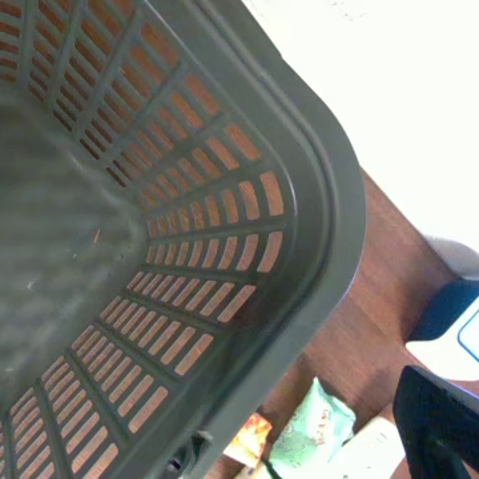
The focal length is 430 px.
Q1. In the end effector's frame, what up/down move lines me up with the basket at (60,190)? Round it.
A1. 7 cm down

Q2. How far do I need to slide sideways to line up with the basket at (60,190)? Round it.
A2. 12 cm to the left

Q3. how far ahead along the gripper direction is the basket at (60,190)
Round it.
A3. 33 cm

